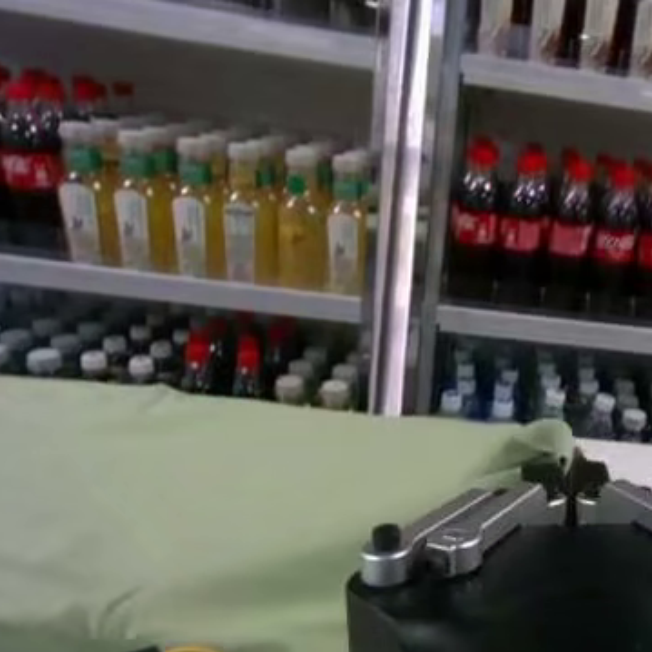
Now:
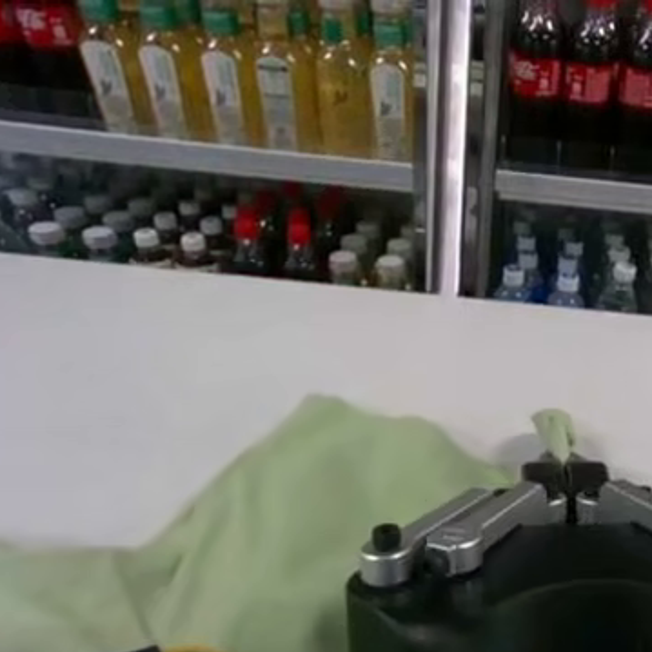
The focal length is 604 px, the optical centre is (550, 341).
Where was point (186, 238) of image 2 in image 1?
[134, 361]
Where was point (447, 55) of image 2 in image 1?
[398, 207]
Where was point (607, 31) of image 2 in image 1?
[537, 192]
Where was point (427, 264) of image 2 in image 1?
[371, 386]
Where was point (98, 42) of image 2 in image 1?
[77, 185]
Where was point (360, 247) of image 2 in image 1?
[307, 372]
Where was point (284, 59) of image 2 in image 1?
[249, 205]
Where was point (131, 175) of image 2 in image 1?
[87, 301]
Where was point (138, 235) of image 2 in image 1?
[86, 357]
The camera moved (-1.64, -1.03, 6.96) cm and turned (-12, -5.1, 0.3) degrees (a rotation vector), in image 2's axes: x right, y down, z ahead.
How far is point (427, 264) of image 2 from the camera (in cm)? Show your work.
Same point in image 1: (371, 386)
Lens distortion: small
Corrected for the turn = (371, 386) rotated by (12, 5.1, -0.3) degrees = (427, 260)
Disparity in y = 260 - 264 = -4 px, too small to triangulate
Depth ~ 77.0 cm
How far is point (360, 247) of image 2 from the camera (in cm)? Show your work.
Same point in image 1: (307, 372)
Lens distortion: small
Corrected for the turn = (307, 372) rotated by (12, 5.1, -0.3) degrees = (365, 247)
Disparity in x = 365 - 360 = 5 px, too small to triangulate
Depth ~ 94.0 cm
